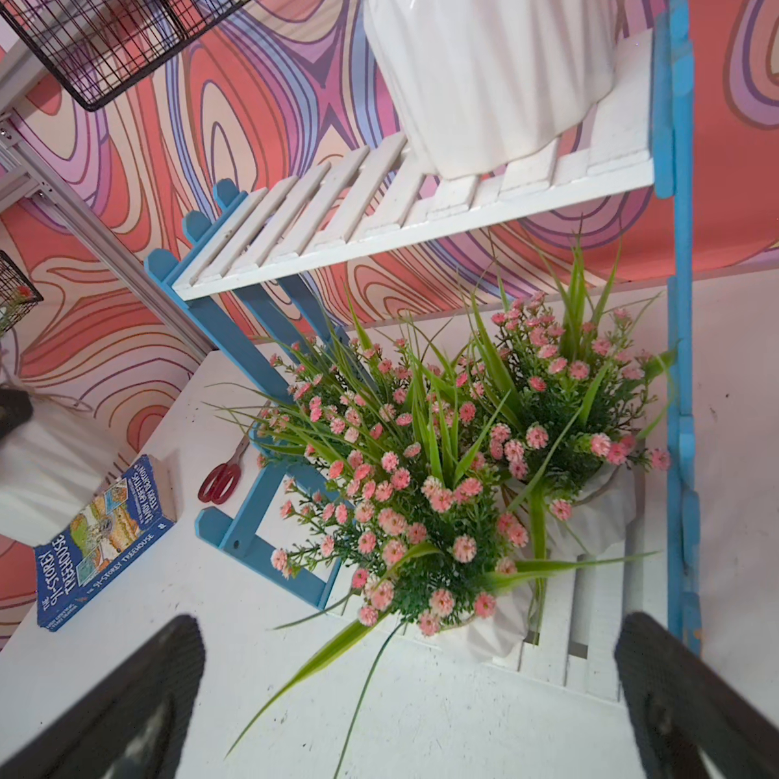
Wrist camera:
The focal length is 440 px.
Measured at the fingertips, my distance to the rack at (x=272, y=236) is two hundred twenty-four millimetres.
